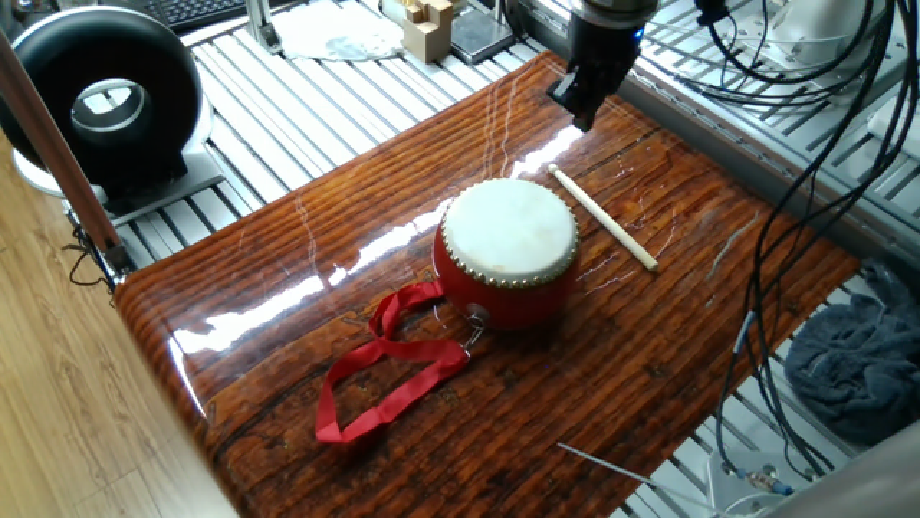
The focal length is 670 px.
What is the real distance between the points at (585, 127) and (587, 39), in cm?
14.0
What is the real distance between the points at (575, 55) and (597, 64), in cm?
2.9
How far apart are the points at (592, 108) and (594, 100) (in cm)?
1.3
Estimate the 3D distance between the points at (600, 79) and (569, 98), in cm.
3.8
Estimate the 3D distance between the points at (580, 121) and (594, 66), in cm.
8.8
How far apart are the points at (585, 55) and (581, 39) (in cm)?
1.7
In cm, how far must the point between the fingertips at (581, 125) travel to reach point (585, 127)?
1.6
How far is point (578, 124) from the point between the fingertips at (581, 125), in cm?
2.0
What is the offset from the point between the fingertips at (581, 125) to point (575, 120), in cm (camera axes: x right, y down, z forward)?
-1.0, -0.3, -1.9
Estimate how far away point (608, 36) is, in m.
0.63
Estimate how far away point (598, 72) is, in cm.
68.5
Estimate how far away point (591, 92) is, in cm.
71.3
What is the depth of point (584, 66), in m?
0.67
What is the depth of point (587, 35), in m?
0.64
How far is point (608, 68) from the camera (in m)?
0.71
